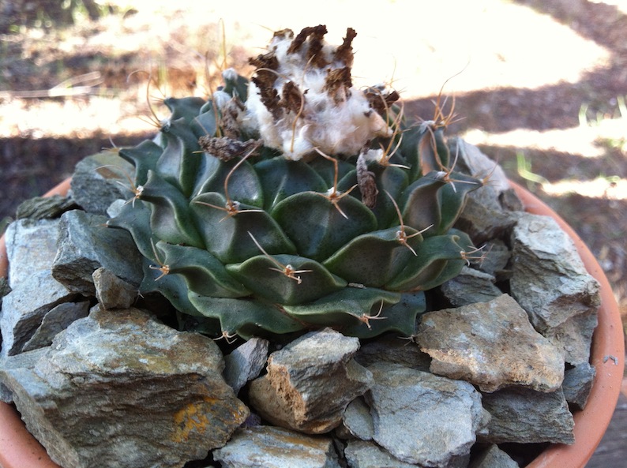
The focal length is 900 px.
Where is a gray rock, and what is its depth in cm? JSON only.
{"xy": [554, 286], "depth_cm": 23.8}
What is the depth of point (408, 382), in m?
0.215
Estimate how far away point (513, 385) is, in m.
0.217
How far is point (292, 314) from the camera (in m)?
0.207
